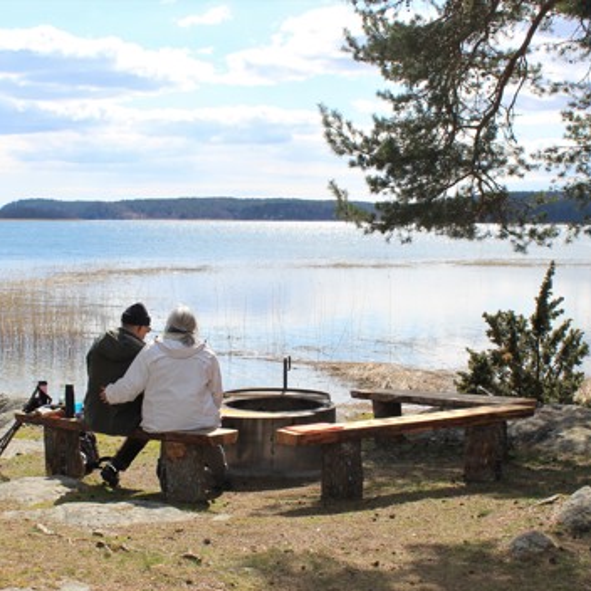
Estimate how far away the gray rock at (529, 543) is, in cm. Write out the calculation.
Edges: (507, 552), (555, 542)
Actual size: about 31.8 cm
Apparent size = sqrt((555 - 507)^2 + (552 - 542)^2) = 49 px
Focal length: about 1030 px
Depth = focal length * actual size / apparent size = 1030 * 31.8 / 49 = 668.4 cm
